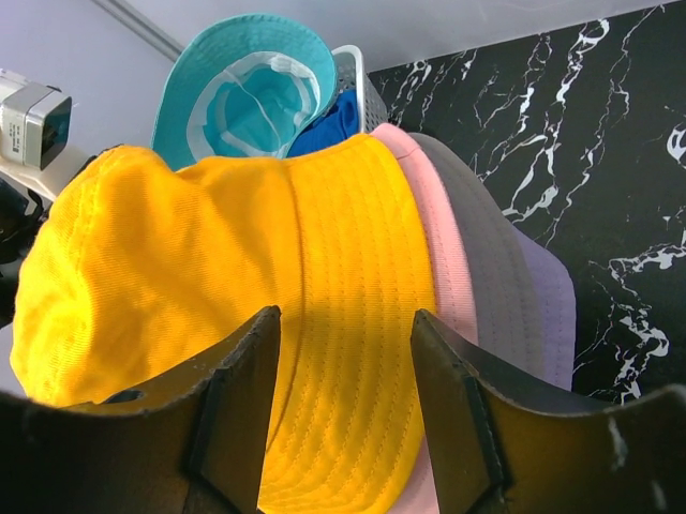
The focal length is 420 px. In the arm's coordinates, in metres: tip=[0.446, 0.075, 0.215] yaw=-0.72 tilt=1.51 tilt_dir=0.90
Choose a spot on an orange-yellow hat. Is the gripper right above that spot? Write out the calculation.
Orange-yellow hat: pixel (151, 261)
Where the gripper would land: (342, 316)
Gap right in the image ≈ -0.045 m
Gap up in the image ≈ 0.016 m
Image right, in the arm's axes = (cos(yaw), sin(yaw)) = (cos(-0.72), sin(-0.72)) = (0.752, -0.659)
Image up, in the arm's axes = (-sin(yaw), cos(yaw)) = (0.659, 0.752)
Move = gap right × image right + gap up × image up = -0.045 × (0.752, -0.659) + 0.016 × (0.659, 0.752) = (-0.023, 0.042) m
Target = tip + move = (0.446, 0.075) + (-0.023, 0.042) = (0.423, 0.117) m
Length of the move = √((-0.023)² + 0.042²) = 0.048 m
Lined up (within 0.02 m)? 0.048 ≥ 0.02, so no
